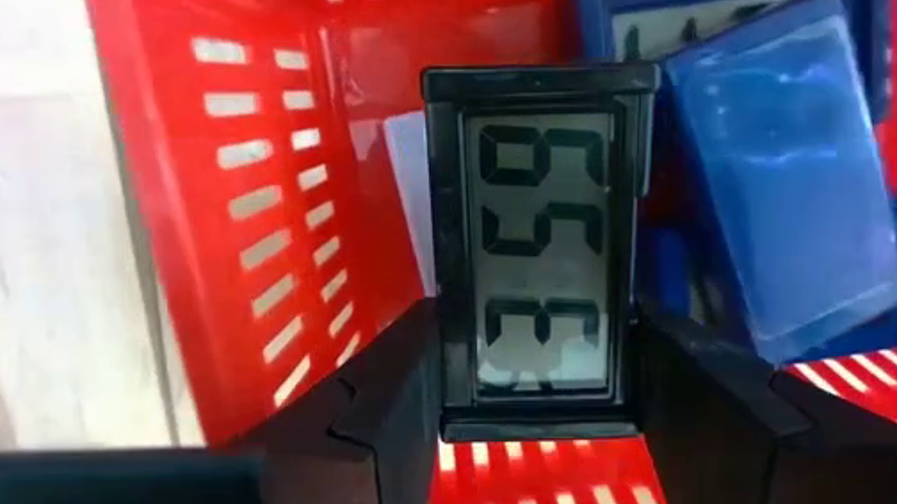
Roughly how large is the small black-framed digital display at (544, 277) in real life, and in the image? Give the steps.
True size: about 6.2 cm
Opposite edges: (540, 68), (548, 436)
Apparent size = sqrt((548 - 540)^2 + (436 - 68)^2) = 368 px
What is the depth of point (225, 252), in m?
0.075
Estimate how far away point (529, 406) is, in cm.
10.2
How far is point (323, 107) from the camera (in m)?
0.112
